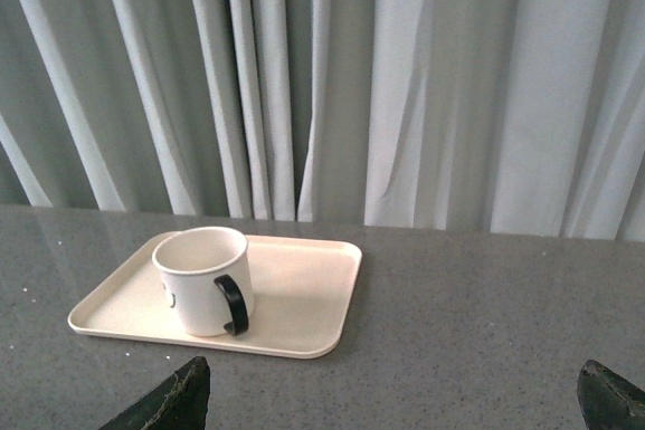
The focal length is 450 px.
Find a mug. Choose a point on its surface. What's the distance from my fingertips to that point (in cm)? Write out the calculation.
Where the fingertips would meet: at (393, 372), depth ≈ 10.0 cm
Mug: at (205, 295), depth ≈ 43.9 cm
Ahead = object depth - fingertip depth = 43.9 - 10.0 = 33.9 cm
Right of the fingertips ≈ -15.9 cm
Down from the fingertips ≈ 0.0 cm
Straight-line distance = √(ahead² + right² + down²) = √(33.9² + (-15.9)² + 0.0²) = 37.4 cm
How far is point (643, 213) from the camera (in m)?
0.623
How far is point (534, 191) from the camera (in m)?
0.619
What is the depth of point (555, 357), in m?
0.448
